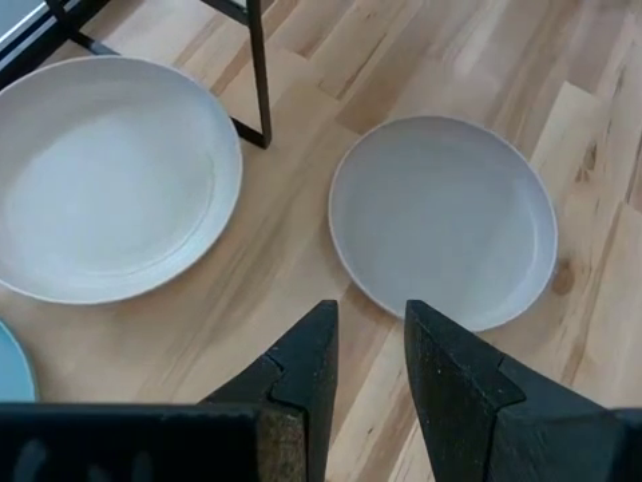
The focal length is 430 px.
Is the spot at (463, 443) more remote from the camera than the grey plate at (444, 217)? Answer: no
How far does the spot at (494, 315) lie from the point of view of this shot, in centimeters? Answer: 33.3
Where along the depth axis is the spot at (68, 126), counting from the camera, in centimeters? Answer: 35.4
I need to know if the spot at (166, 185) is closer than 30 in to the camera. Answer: yes
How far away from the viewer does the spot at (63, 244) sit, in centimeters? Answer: 32.6
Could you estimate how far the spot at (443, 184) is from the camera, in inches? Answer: 14.6
